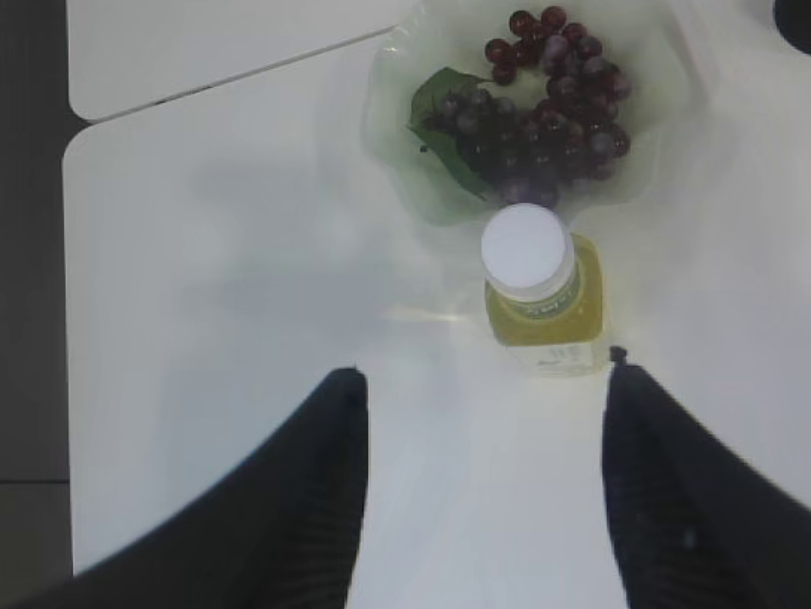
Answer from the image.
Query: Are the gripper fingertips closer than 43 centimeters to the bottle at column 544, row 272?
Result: yes
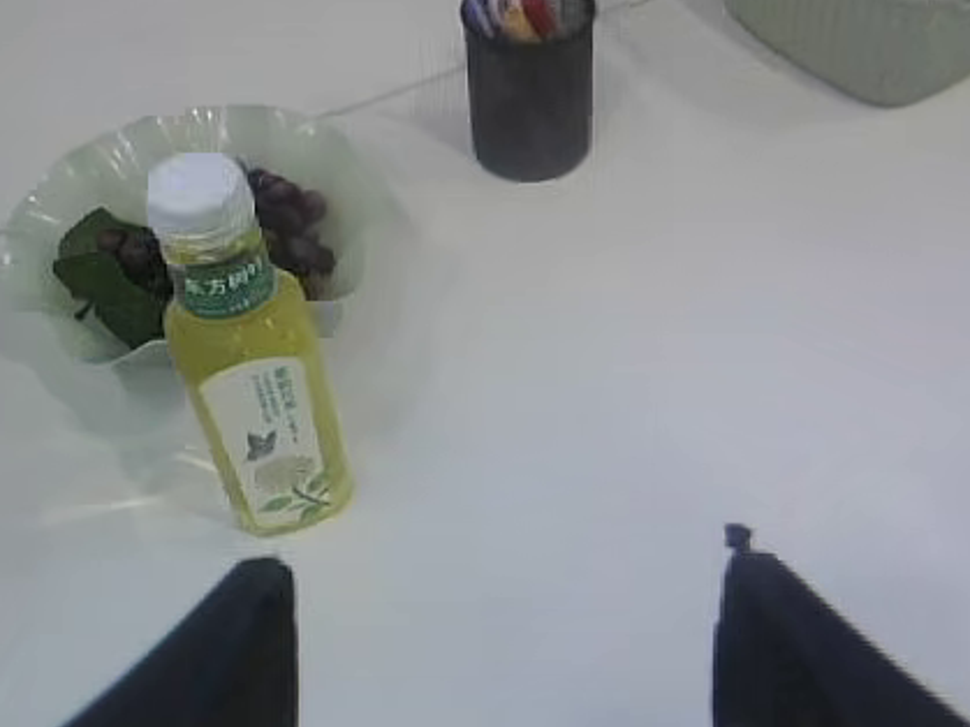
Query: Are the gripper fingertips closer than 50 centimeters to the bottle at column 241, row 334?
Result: yes
